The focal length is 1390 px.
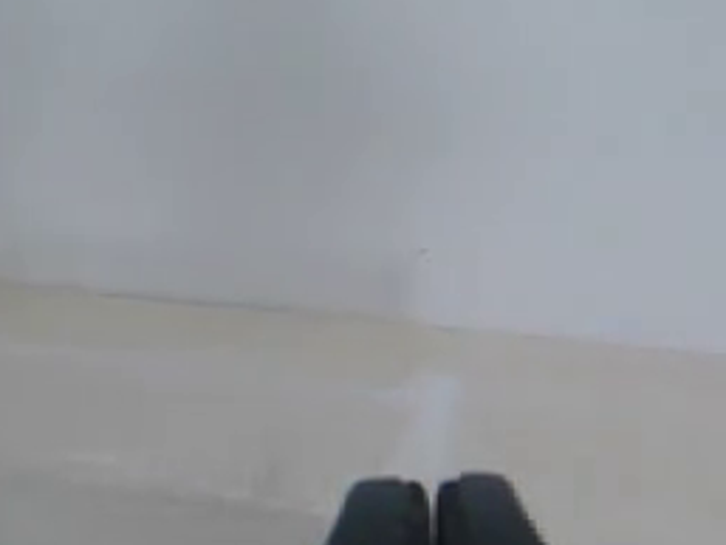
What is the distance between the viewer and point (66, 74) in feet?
2.420

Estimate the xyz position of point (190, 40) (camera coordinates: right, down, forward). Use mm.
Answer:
(-89, -119, 714)

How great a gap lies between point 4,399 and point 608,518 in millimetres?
251

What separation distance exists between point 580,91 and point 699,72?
0.190ft

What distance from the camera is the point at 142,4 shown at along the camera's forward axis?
0.711m

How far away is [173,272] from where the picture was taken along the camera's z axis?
0.772 m

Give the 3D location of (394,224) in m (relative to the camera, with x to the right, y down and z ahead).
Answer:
(0.016, -0.025, 0.731)

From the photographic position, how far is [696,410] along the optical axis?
0.664 metres

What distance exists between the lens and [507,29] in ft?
2.209

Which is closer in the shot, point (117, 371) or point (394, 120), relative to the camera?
point (117, 371)

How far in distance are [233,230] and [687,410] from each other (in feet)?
0.846

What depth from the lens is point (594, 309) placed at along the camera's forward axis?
72.6 cm

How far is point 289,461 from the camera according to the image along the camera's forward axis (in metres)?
0.549

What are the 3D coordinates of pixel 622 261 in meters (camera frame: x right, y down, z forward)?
(0.134, -0.006, 0.711)

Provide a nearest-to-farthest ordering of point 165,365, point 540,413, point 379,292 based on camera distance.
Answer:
point 165,365 → point 540,413 → point 379,292

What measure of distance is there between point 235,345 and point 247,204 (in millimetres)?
79

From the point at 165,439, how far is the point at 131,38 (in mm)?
250

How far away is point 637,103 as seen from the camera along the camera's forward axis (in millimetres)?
674

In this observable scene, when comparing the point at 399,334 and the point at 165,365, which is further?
the point at 399,334

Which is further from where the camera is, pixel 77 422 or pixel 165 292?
pixel 165 292

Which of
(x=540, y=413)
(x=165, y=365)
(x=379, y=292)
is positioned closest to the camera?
(x=165, y=365)

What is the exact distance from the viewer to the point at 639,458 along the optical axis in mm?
620

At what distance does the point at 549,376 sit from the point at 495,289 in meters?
0.065
